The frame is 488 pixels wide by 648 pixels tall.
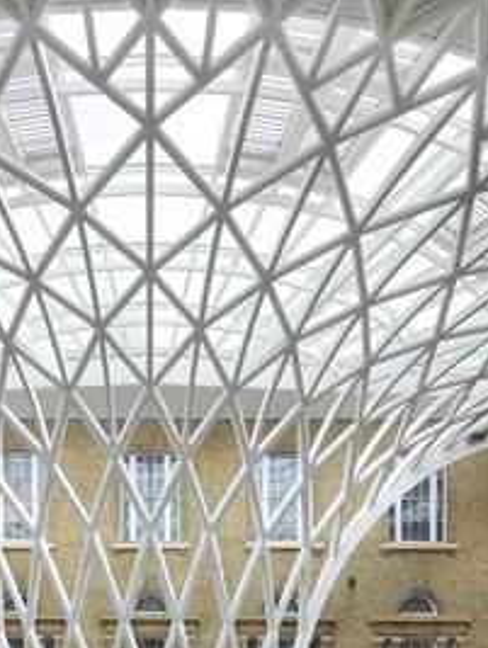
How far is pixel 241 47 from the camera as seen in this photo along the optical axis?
1868 cm

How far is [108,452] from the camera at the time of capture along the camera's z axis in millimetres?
29914

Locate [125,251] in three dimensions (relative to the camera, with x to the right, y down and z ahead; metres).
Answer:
(-2.45, -1.49, 24.55)

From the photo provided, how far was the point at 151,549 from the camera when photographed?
3126cm

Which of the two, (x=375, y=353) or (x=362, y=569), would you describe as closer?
(x=375, y=353)

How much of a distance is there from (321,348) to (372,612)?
8848mm

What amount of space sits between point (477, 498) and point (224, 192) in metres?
20.6

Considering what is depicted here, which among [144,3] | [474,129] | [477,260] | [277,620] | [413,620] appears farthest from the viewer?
[413,620]

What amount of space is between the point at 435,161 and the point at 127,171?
7.12 m

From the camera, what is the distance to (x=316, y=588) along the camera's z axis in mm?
32428

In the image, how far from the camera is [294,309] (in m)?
37.0

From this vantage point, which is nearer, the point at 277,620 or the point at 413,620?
the point at 277,620

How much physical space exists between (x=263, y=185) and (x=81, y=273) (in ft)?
51.0

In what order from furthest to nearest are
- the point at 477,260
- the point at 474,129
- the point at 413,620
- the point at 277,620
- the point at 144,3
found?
the point at 413,620, the point at 277,620, the point at 477,260, the point at 474,129, the point at 144,3

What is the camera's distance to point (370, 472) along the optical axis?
105ft

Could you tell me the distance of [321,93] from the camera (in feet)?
80.8

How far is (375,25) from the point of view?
1891 cm

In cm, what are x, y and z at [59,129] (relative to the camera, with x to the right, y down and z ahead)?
(-319, -334, 2062)

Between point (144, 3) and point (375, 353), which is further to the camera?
point (375, 353)

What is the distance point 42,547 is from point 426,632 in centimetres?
1481

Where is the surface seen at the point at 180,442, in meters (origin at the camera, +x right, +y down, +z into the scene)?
(-1.62, 3.05, 30.50)

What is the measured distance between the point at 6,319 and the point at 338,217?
36.2ft

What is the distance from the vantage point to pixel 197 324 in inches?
1072
